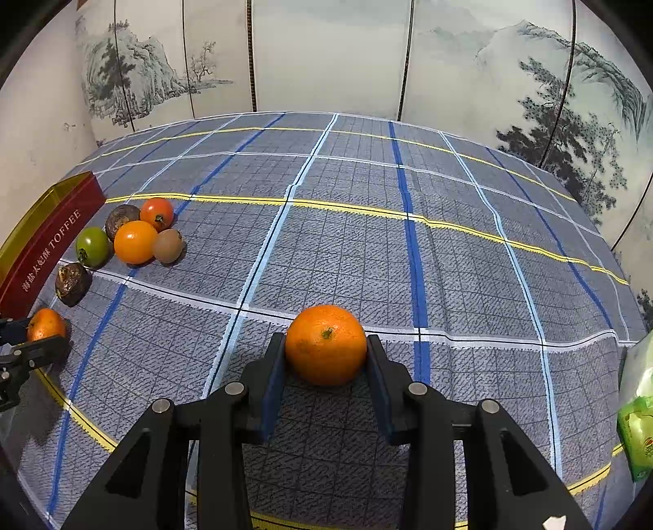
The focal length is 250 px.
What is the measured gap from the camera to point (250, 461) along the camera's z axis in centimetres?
8.8

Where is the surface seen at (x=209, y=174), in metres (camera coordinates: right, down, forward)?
(-0.133, -0.119, 0.251)

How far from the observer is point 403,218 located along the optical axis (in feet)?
0.655

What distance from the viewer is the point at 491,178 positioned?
0.922 feet

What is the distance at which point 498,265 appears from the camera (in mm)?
169

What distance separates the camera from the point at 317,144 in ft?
0.999

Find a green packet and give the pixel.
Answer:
[636, 432]

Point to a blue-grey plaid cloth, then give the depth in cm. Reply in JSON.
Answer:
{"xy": [449, 265], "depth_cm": 16.7}

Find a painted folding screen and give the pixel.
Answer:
[326, 52]

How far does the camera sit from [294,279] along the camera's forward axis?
0.513 ft

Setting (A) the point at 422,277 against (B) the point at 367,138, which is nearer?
(A) the point at 422,277

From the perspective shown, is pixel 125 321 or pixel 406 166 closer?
pixel 125 321

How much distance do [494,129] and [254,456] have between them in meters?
0.884

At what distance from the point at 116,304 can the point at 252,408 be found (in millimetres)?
148

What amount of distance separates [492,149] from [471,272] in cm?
41.9

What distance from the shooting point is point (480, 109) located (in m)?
0.517

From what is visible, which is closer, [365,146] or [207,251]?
[207,251]

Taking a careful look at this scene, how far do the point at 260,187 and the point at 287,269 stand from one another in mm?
111

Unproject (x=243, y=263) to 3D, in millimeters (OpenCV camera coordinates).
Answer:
(-55, -9, 164)

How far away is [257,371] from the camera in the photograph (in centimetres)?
8.6
